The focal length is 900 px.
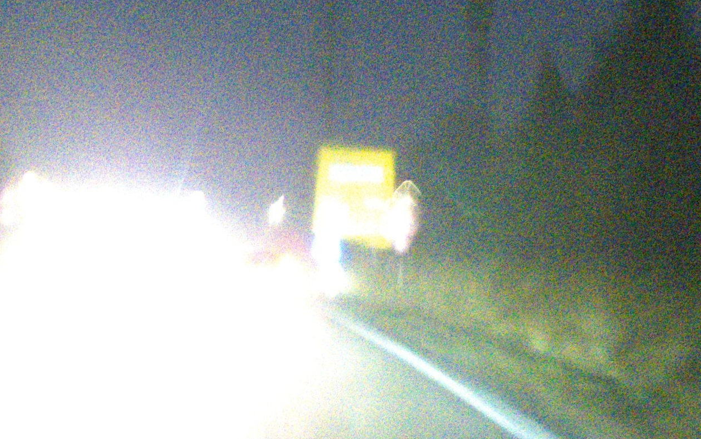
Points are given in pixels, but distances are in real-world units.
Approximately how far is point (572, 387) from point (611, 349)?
4.63 metres

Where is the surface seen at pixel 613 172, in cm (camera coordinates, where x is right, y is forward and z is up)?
(597, 2087, 101)

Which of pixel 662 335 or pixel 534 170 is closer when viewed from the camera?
pixel 662 335

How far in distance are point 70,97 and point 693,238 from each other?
66.6ft

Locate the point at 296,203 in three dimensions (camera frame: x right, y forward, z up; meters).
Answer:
(-2.44, 40.71, 0.67)

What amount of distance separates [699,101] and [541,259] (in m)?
7.17

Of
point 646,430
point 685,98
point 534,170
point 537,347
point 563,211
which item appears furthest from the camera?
point 534,170

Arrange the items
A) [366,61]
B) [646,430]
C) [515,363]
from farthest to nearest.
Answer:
[366,61]
[515,363]
[646,430]

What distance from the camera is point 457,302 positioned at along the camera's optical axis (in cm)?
2555

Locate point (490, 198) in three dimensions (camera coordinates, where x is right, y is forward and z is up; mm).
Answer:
(4855, 31537, 694)

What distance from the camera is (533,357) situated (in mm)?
13513

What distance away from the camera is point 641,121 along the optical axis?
2003 centimetres

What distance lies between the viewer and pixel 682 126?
64.4 ft

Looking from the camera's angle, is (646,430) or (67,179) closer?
(646,430)

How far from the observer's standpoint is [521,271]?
1003 inches

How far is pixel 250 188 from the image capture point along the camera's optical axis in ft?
133

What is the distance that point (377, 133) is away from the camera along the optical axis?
41.2 m

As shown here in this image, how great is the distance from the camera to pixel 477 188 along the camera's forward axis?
105 feet

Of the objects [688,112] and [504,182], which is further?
[504,182]

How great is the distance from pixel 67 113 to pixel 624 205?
715 inches

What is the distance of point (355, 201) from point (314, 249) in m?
2.79

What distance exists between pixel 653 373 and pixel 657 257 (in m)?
6.94

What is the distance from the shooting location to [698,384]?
10.6m
